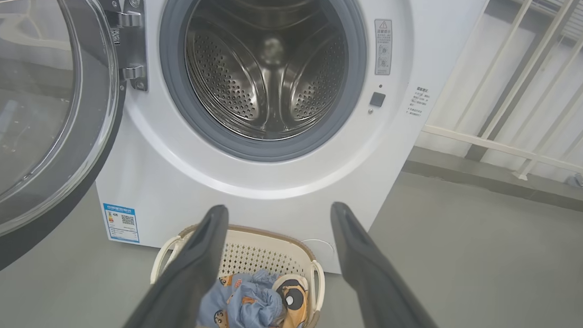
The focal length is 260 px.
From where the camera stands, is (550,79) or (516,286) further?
(550,79)

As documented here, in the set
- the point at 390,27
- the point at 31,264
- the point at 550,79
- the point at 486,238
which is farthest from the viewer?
the point at 550,79

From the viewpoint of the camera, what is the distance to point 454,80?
121.9 centimetres

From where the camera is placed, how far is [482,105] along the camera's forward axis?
129.6 centimetres

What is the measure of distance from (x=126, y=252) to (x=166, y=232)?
11.6 cm

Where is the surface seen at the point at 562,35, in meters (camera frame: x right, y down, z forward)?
(1.174, -0.557, 1.081)

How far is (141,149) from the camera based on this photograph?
0.447m

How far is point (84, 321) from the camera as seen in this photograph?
429 millimetres

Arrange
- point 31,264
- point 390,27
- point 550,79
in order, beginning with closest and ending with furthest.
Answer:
point 390,27 → point 31,264 → point 550,79

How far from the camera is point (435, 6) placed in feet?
1.169

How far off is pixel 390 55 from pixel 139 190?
1.642ft

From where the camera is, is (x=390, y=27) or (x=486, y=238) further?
(x=486, y=238)

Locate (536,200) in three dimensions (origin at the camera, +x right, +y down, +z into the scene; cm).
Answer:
(129.7, 19.2, 135.8)

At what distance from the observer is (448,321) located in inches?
24.04

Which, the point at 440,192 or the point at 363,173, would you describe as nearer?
the point at 363,173

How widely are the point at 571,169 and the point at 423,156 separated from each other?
815 mm

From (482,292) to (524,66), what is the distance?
108.7 centimetres

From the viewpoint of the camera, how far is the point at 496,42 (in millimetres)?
1146

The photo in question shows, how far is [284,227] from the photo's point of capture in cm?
55.0

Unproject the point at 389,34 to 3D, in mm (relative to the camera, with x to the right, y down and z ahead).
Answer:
(146, -192, 388)

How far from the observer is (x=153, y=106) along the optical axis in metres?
0.425

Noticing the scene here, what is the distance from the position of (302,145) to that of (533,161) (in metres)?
1.516

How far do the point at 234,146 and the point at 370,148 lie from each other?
24.6 cm
